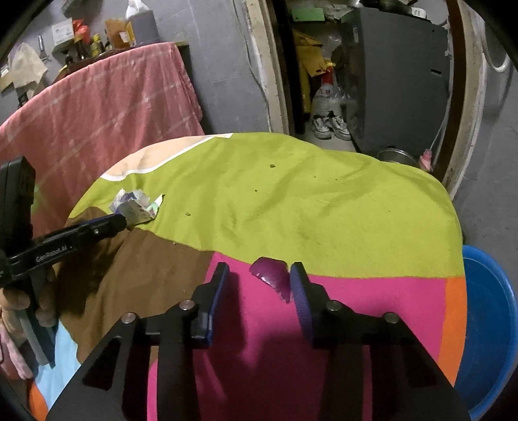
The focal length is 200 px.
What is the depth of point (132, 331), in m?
0.057
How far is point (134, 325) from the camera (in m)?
0.060
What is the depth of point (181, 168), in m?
0.243
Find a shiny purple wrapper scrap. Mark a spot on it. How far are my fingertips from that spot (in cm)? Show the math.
Where the fingertips would meet: pixel (258, 270), depth: about 12.9 cm
Shiny purple wrapper scrap: pixel (274, 275), depth: about 11.8 cm
Ahead = object depth - fingertip depth = 11.8 - 12.9 = -1.1 cm
Right of the fingertips: about 0.9 cm
Down from the fingertips: about 0.0 cm
Straight-line distance = sqrt(ahead^2 + right^2 + down^2) = sqrt((-1.1)^2 + 0.9^2 + 0.0^2) = 1.4 cm
